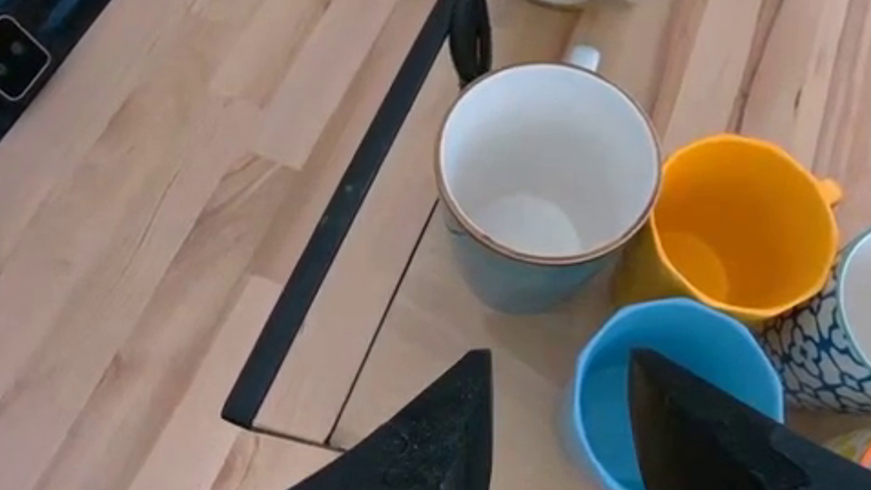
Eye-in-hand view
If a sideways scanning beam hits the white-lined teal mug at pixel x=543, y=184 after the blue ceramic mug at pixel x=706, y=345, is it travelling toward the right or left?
left
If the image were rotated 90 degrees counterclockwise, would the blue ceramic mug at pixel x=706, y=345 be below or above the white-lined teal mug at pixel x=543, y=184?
above
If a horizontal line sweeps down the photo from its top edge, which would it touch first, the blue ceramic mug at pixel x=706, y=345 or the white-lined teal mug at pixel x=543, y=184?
the white-lined teal mug
